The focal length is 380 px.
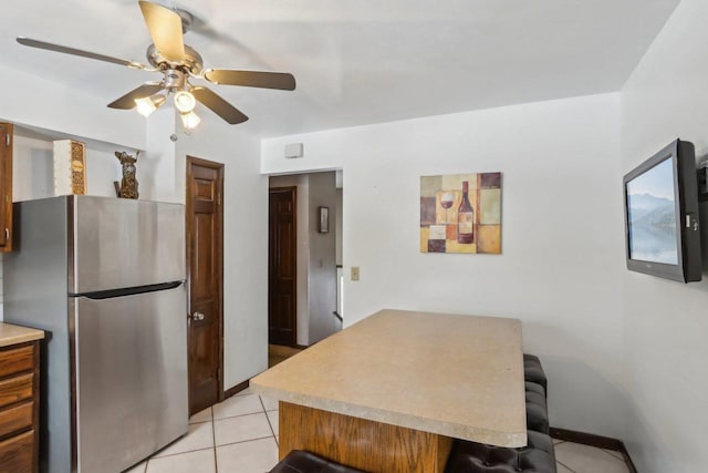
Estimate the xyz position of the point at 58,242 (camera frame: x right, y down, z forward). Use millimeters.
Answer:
(-1628, 30, 2117)

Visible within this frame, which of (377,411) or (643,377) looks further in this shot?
(643,377)

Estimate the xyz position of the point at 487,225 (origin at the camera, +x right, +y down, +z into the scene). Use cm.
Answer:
(99, -8, 285)

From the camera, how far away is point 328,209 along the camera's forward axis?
16.8ft

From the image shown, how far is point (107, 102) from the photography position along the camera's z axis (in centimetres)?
277

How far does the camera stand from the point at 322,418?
1414mm

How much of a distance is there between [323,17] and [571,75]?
156cm

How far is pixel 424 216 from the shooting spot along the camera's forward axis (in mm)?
3076

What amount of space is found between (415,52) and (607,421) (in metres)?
2.64

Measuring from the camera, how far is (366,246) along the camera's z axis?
3.32m

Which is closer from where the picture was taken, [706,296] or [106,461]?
[706,296]

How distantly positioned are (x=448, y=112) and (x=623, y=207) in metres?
1.36

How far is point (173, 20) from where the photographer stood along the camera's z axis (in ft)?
4.29

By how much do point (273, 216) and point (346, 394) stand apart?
3903 mm

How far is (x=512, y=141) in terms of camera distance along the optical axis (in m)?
2.82

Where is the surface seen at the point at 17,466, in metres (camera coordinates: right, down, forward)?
(-1.75, 1.20, 2.00)

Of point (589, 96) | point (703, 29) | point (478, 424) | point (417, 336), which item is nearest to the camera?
point (478, 424)

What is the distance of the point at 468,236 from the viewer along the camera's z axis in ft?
9.55

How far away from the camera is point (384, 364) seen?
1.58 meters

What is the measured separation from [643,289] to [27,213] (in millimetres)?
3533

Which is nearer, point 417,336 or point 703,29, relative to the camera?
point 703,29

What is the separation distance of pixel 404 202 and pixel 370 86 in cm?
102

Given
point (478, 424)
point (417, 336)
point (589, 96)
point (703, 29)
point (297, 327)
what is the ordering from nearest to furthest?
point (478, 424) → point (703, 29) → point (417, 336) → point (589, 96) → point (297, 327)
